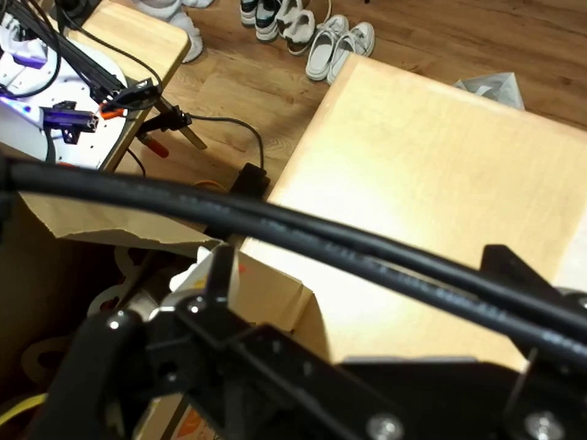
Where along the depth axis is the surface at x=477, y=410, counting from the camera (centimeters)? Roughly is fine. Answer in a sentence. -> The camera sees the surface at x=477, y=410 at a depth of 8 cm.
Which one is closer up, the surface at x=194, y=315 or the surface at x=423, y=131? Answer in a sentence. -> Of the surface at x=194, y=315 and the surface at x=423, y=131, nearest the camera position is the surface at x=194, y=315.
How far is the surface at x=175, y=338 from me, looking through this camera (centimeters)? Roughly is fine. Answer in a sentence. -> From the lens, the surface at x=175, y=338 is about 11 cm away.
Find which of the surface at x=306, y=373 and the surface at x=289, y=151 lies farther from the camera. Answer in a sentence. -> From the camera's viewpoint, the farther of the surface at x=306, y=373 and the surface at x=289, y=151 is the surface at x=289, y=151.
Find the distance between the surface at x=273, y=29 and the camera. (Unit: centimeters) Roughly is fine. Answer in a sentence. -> In this image, the depth of the surface at x=273, y=29 is roughly 165 cm.
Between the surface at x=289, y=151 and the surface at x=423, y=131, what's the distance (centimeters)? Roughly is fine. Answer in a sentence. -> The straight-line distance between the surface at x=289, y=151 and the surface at x=423, y=131 is 92 cm.
